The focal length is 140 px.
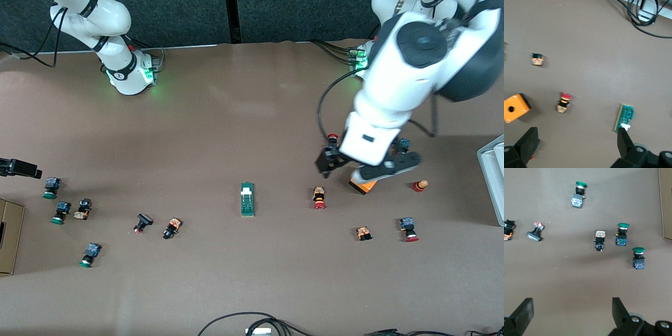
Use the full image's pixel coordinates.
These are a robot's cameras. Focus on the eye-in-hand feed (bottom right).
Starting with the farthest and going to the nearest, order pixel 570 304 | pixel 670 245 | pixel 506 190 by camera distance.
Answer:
pixel 570 304
pixel 670 245
pixel 506 190

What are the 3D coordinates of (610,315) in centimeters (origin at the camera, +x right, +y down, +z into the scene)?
(10.0, 28.5, 60.4)

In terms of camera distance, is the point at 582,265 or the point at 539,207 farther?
the point at 582,265

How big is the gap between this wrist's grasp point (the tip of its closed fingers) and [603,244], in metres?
0.35

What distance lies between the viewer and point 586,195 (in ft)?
1.55

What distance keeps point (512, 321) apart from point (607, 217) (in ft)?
1.46

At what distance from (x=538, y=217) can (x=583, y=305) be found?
1.334 feet

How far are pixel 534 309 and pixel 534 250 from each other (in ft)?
0.93

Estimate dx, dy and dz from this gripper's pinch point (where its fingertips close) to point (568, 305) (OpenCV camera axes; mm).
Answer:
(-68, 173, 427)

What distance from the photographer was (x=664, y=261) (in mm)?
538

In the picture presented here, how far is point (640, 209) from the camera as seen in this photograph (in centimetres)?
48.7

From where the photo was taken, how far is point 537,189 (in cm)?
46.4

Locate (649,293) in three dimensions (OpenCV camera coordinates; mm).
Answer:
(256, 172, 575)

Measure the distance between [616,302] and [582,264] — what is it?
40.7 centimetres

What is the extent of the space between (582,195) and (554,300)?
442mm

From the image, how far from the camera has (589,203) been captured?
47.9cm

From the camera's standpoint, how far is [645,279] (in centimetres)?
55.8

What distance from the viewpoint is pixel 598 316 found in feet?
1.99

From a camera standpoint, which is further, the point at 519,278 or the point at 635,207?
the point at 519,278

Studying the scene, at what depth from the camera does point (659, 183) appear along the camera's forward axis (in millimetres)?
465

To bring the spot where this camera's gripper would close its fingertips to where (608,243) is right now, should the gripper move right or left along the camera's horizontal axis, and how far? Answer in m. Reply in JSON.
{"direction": "right", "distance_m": 0.095}

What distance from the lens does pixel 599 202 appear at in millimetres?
479

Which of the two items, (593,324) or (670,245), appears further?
(593,324)

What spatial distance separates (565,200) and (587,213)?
9.0 centimetres

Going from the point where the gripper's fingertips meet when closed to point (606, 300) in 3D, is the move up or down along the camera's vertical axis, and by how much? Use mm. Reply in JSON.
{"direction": "down", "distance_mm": 146}

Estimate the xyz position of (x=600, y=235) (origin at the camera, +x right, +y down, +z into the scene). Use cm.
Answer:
(4.2, -5.6, 48.4)

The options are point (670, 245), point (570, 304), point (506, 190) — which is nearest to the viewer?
point (506, 190)
